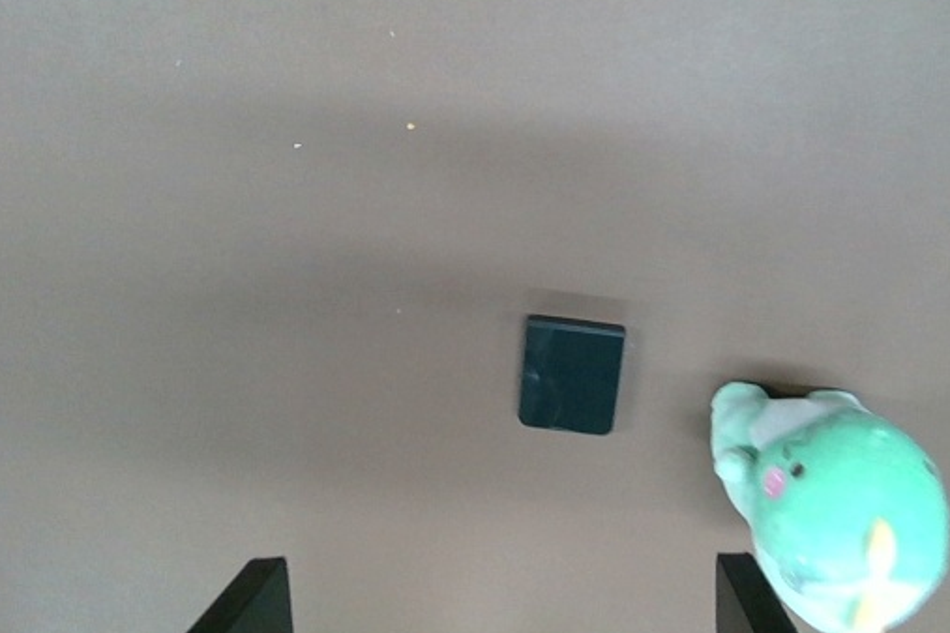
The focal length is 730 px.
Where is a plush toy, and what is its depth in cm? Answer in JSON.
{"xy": [840, 499], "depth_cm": 36.2}
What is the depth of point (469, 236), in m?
0.52
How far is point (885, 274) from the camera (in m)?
0.49
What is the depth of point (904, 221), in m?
0.48
